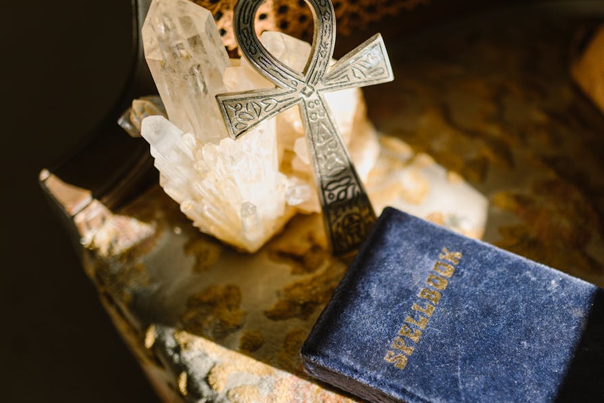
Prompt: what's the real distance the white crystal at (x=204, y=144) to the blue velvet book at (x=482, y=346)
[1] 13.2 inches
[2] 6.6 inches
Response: [2] 6.6 inches

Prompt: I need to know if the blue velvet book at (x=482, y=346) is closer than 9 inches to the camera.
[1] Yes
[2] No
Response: [2] No

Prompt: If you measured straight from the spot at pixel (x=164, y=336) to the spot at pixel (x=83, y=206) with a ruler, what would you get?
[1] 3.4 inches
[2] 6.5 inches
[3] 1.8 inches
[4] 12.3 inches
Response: [1] 3.4 inches

